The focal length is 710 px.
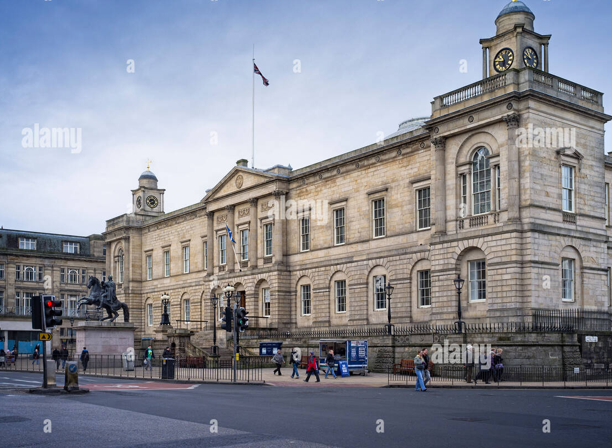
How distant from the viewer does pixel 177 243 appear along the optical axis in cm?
6965

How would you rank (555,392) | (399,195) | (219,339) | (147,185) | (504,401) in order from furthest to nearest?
(147,185) → (219,339) → (399,195) → (555,392) → (504,401)

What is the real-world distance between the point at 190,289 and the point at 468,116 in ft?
117

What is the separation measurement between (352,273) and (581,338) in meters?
17.5

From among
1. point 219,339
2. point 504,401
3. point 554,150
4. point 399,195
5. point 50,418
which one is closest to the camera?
point 50,418

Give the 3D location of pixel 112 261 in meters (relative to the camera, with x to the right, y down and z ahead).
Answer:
(-21.54, 4.14, 78.88)

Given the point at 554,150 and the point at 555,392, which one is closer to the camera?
the point at 555,392

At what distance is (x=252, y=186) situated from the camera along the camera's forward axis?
57.4 meters

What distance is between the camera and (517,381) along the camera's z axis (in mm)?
32742

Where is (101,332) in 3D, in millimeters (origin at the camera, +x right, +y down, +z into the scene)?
(-13964, 7427, 48276)

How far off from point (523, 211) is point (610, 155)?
17852 millimetres

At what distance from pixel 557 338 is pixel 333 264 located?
19.6m

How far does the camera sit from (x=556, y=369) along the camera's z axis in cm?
3290

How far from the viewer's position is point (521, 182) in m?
37.0

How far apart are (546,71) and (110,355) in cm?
3283

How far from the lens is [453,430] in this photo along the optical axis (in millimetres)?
14214

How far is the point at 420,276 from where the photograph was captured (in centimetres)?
4353

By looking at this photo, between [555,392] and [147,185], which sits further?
[147,185]

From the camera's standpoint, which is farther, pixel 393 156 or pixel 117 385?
pixel 393 156

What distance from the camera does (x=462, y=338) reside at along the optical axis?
35.7m

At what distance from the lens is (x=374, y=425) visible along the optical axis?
49.1ft

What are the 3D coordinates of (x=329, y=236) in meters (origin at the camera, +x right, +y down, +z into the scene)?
(1.65, 0.92, 51.05)

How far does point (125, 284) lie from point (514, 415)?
62.2 m
